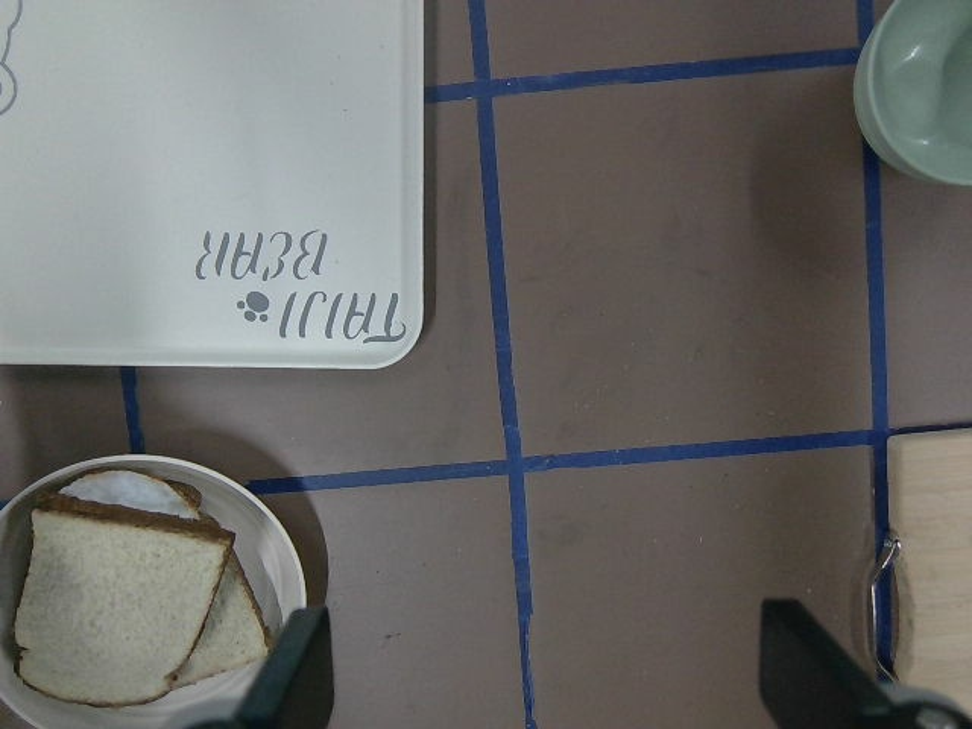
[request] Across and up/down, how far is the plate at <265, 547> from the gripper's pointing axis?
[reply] left 16.2 cm; down 9.8 cm
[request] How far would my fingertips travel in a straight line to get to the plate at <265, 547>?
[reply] 35.6 cm
